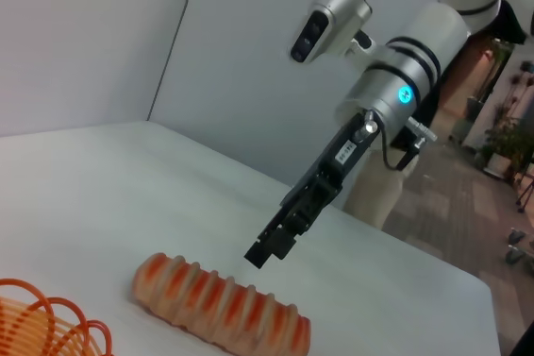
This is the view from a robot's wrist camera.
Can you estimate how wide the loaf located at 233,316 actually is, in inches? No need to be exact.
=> 2 in
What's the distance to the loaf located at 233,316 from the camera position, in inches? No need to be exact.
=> 16 in
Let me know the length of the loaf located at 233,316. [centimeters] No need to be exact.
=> 14 cm
